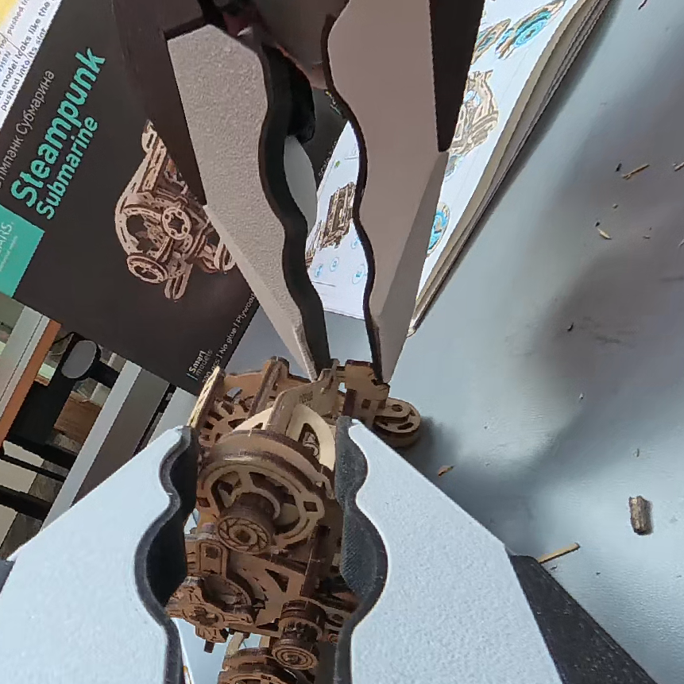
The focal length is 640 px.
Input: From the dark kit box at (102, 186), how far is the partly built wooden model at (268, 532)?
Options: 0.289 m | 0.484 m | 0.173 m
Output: 0.289 m
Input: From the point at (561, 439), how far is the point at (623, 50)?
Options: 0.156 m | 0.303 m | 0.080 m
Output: 0.156 m
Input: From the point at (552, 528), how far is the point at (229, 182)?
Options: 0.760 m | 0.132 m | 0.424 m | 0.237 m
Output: 0.132 m
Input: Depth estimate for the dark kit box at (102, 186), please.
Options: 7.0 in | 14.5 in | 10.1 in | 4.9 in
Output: 14.5 in
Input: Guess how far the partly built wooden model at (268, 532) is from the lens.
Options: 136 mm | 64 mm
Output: 136 mm
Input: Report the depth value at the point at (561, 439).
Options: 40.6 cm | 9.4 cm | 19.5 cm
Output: 19.5 cm
